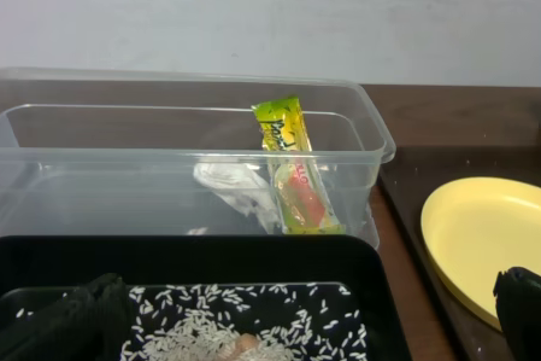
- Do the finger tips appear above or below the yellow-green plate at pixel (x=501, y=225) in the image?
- below
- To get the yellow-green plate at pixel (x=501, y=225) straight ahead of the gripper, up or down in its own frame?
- down
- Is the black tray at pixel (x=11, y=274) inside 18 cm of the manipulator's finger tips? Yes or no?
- no
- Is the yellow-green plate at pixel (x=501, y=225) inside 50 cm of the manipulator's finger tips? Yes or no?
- yes
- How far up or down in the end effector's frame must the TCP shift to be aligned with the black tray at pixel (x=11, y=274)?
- down 11.4 cm
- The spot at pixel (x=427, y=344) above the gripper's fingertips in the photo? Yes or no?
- no
